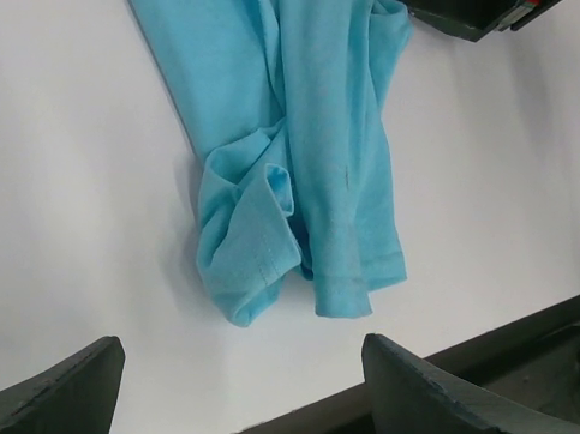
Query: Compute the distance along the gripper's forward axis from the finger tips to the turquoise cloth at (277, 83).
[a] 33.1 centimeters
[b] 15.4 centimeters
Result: [b] 15.4 centimeters
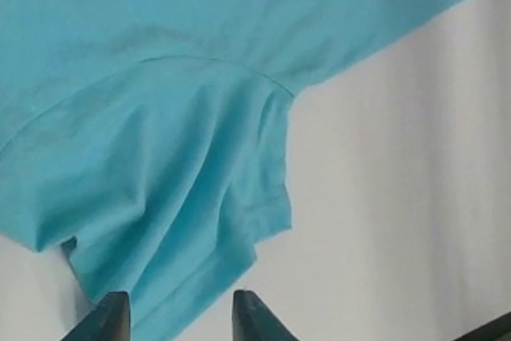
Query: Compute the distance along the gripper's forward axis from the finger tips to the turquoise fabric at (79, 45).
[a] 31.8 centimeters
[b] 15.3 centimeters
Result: [b] 15.3 centimeters
